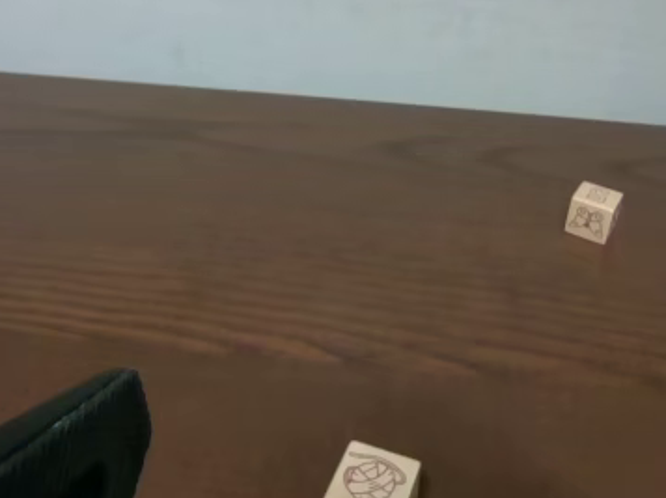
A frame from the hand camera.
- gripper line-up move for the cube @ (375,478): 0.02 m to the left, 0.13 m down
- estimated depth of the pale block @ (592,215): 0.42 m
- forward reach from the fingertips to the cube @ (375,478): 0.09 m
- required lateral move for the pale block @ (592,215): right
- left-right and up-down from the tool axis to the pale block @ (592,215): 0.12 m to the right, 0.13 m down
